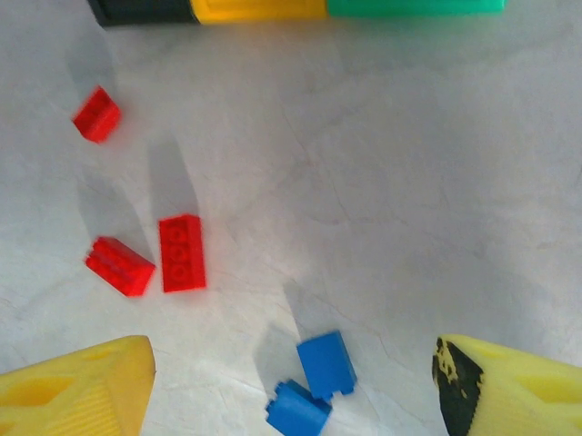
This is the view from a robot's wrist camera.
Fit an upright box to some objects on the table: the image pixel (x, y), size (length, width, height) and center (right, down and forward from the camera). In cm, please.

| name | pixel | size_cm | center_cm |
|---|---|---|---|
| red toy brick | [181, 239] | [6.2, 3.5, 2.3] | [-9.1, 3.1, 30.8] |
| red toy brick | [128, 272] | [6.4, 3.4, 2.3] | [-15.6, 4.4, 32.9] |

